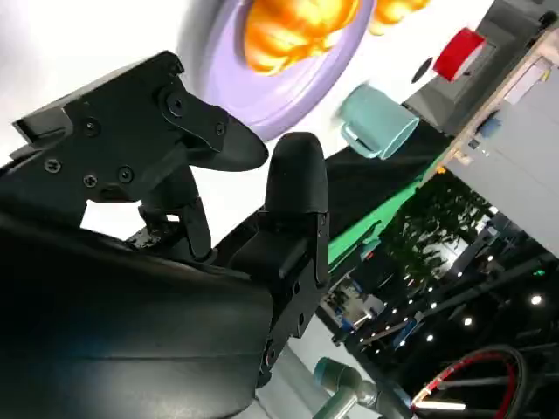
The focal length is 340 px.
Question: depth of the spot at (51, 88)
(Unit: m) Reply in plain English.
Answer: The spot at (51, 88) is at a depth of 0.187 m.

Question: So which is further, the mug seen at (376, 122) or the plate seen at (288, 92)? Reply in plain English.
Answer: For the mug seen at (376, 122) versus the plate seen at (288, 92), the deeper object is the mug.

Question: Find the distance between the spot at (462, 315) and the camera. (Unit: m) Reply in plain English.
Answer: The camera is separated from the spot at (462, 315) by 4.490 m.

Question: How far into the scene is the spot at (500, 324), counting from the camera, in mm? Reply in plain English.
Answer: The spot at (500, 324) is at a depth of 4186 mm.

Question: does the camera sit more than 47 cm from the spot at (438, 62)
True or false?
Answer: true

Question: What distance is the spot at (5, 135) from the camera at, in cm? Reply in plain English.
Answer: The depth of the spot at (5, 135) is 18.9 cm.

